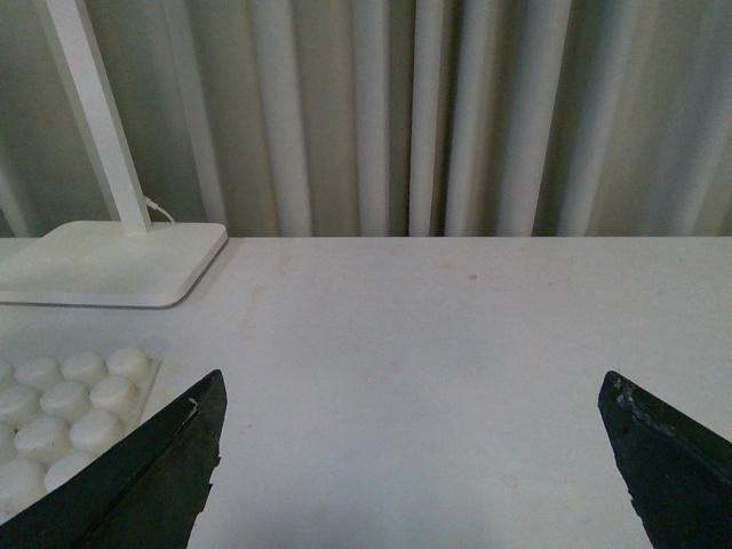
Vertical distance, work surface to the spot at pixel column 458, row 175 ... 71 mm.
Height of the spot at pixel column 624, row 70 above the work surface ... 184 mm.
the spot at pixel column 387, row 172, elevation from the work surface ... 70 mm.
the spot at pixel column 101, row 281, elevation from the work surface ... 17 mm.
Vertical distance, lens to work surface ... 245 mm.
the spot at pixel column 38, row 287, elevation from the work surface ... 16 mm.
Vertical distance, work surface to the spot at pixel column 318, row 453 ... 0 mm.
